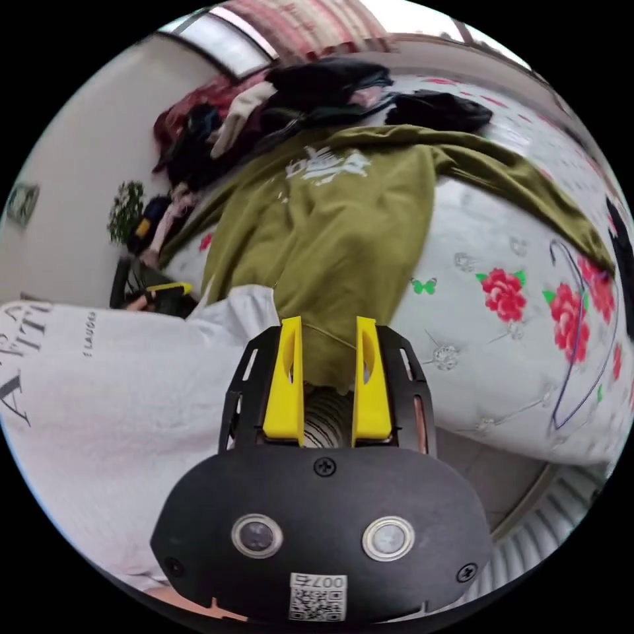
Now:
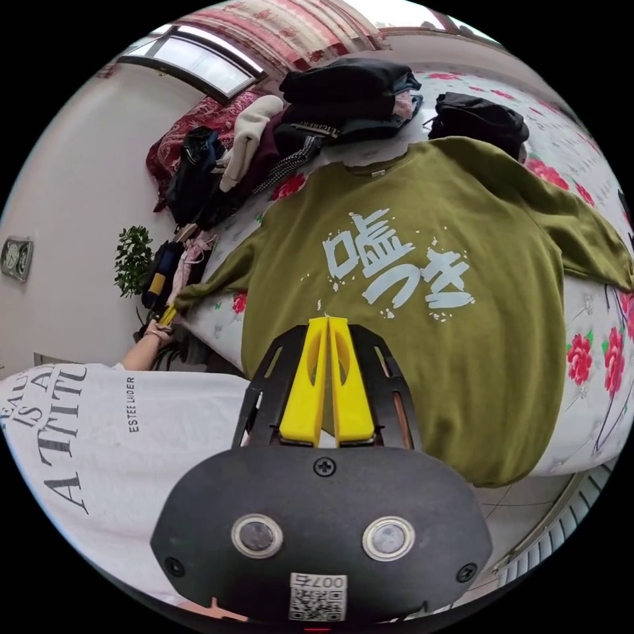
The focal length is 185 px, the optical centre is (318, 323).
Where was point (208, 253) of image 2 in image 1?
[191, 209]
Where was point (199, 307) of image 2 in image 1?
[174, 253]
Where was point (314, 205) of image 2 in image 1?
[275, 170]
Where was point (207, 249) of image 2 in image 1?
[190, 206]
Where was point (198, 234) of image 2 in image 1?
[187, 194]
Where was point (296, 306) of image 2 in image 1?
[240, 237]
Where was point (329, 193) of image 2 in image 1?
[288, 161]
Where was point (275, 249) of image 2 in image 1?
[238, 200]
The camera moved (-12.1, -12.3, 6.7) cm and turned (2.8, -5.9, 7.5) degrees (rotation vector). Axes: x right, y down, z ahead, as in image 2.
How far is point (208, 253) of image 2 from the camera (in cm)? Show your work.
Same point in image 1: (191, 209)
Lens distortion: too large to triangulate
Depth by eye ≈ 64.0 cm
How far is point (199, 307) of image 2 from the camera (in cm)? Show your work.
Same point in image 1: (174, 253)
Lens distortion: too large to triangulate
Depth by eye ≈ 59.7 cm
